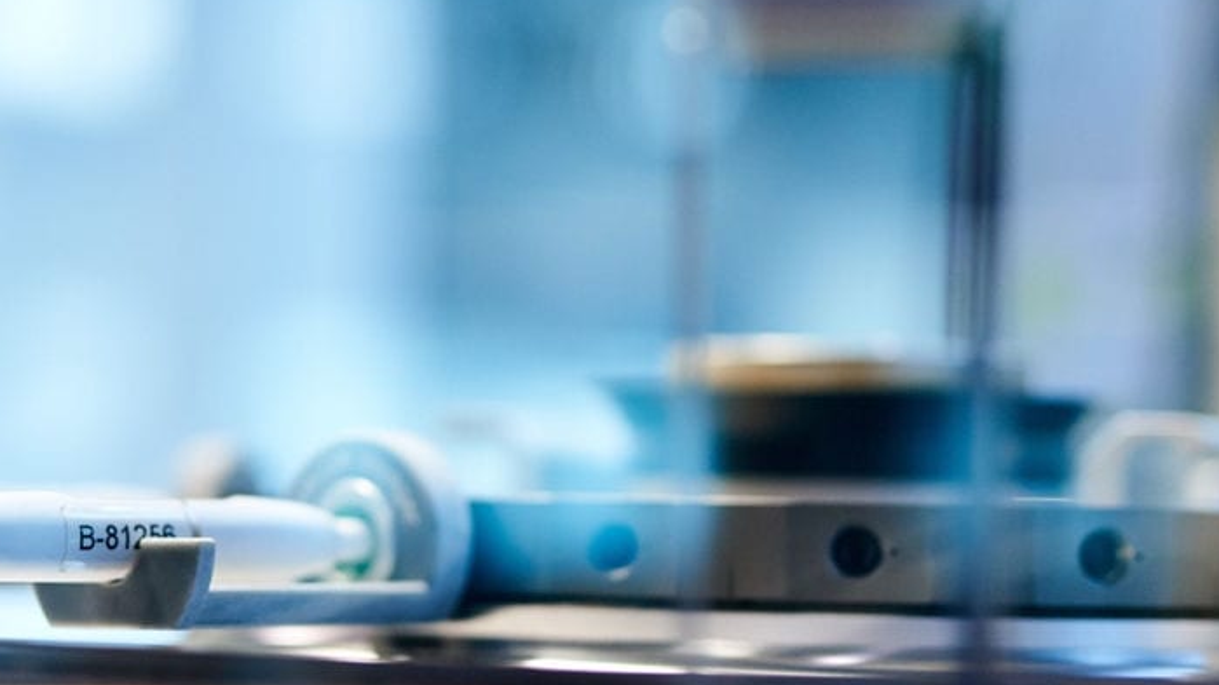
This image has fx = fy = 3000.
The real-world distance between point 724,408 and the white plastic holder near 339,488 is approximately 11 cm.
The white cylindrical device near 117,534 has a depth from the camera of 49 cm.
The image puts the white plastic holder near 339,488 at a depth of 55 cm.
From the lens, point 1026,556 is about 53 cm away.
